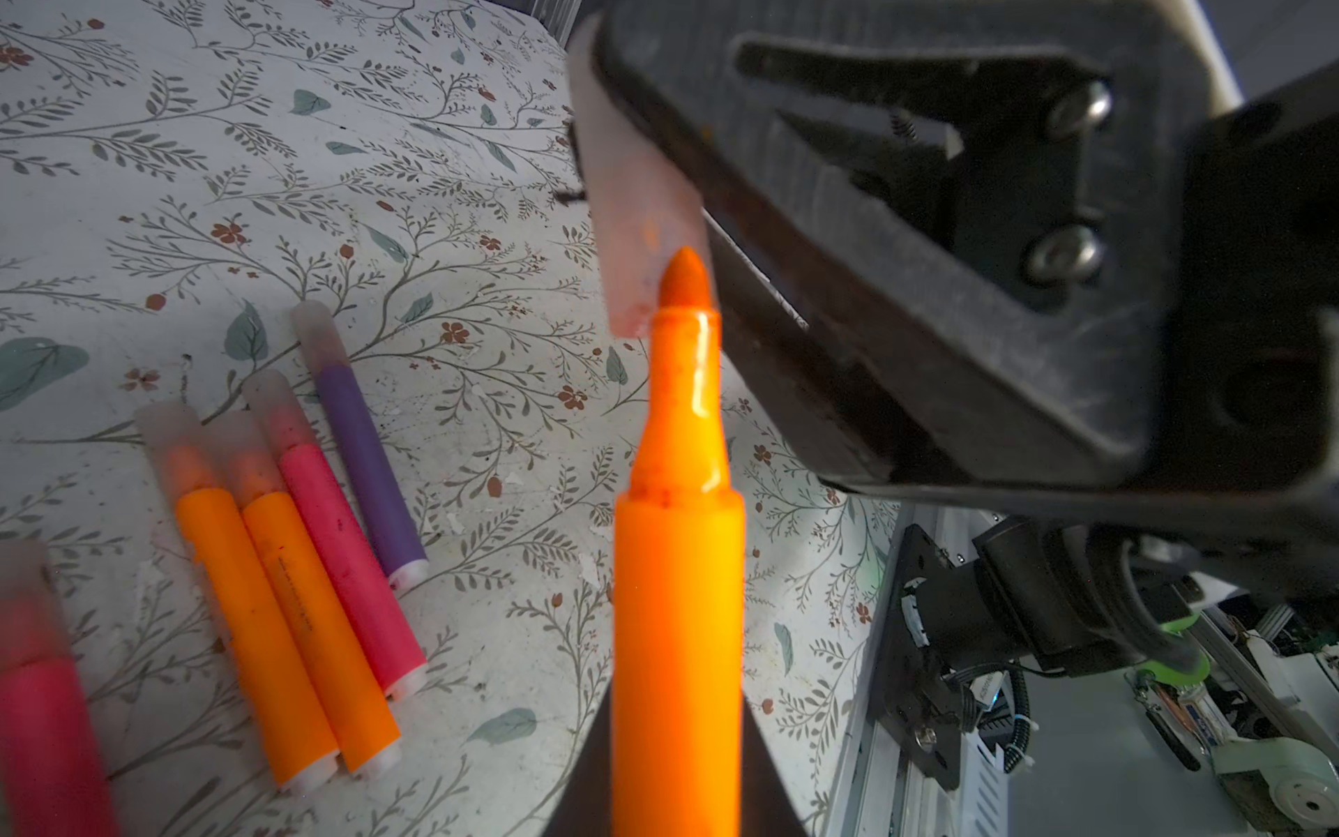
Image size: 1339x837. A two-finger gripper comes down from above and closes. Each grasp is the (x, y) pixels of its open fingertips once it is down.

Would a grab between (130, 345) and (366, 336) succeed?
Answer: No

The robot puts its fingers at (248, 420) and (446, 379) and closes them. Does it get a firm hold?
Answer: No

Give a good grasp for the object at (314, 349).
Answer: [[128, 548], [415, 473]]

